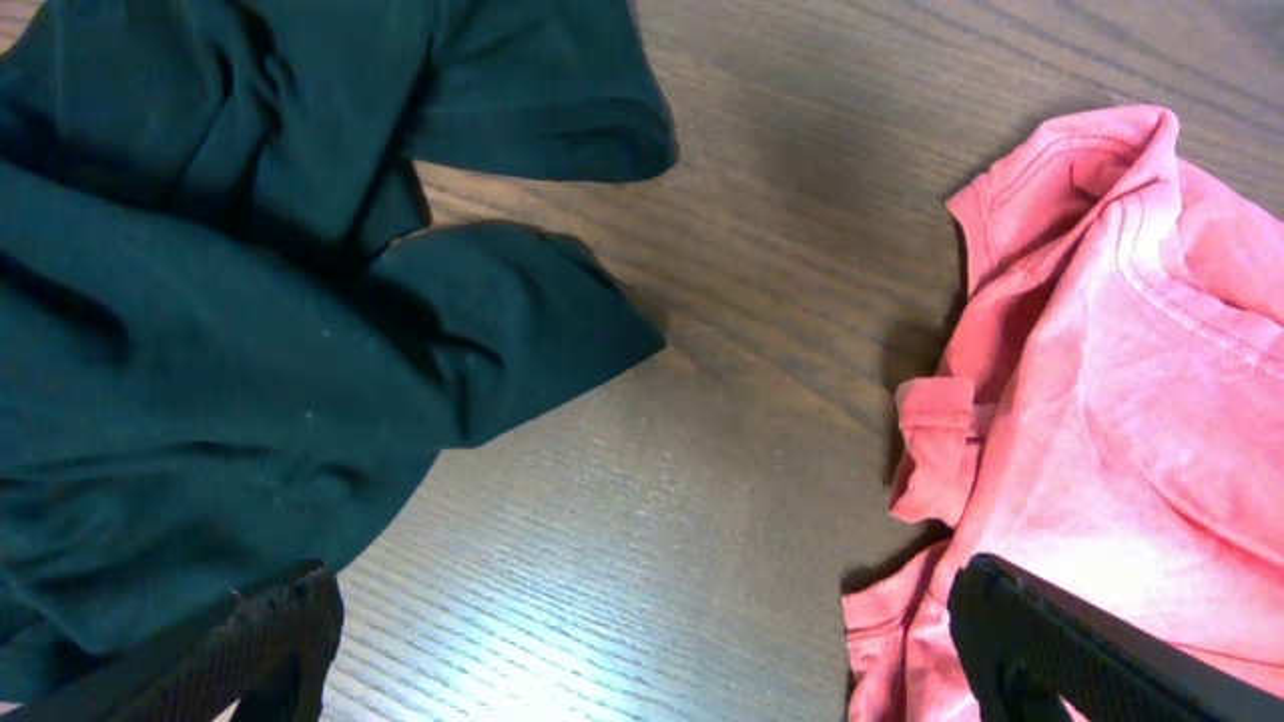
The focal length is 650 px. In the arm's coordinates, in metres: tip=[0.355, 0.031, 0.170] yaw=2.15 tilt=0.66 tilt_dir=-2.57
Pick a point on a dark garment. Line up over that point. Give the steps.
Dark garment: at (255, 357)
Spot straight below the gripper: (641, 528)
Offset right in the image ≈ -0.145 m
Offset up in the image ≈ 0.063 m
Image right, in the arm's axes = (cos(yaw), sin(yaw)) = (cos(2.15), sin(2.15)) = (-0.547, 0.837)
Image up, in the arm's axes = (-sin(yaw), cos(yaw)) = (-0.837, -0.547)
Move = offset right × image right + offset up × image up = -0.145 × (-0.547, 0.837) + 0.063 × (-0.837, -0.547) = (0.027, -0.156) m
Target = tip + move = (0.355, 0.031) + (0.027, -0.156) = (0.382, -0.125) m
Length of the move = √(0.027² + (-0.156)²) = 0.158 m
Lined up to begin with (within 0.02 m)? 0.158 ≥ 0.02, so no
